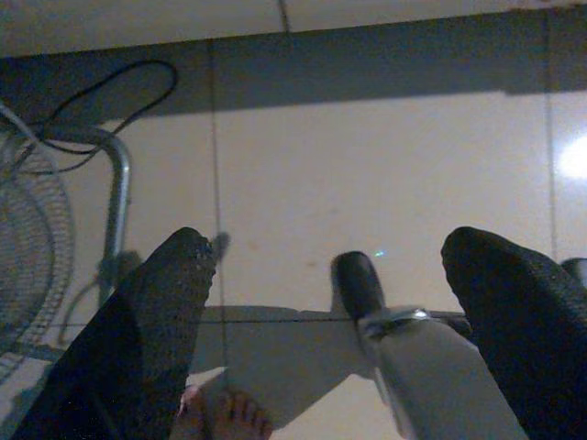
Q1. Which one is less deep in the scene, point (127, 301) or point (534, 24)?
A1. point (127, 301)

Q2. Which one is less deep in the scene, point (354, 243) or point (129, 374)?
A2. point (129, 374)

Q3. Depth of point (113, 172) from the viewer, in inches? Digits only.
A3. 25

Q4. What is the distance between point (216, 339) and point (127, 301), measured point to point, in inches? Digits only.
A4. 25

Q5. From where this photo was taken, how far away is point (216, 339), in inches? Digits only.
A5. 26

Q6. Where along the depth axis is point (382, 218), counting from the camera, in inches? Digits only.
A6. 25

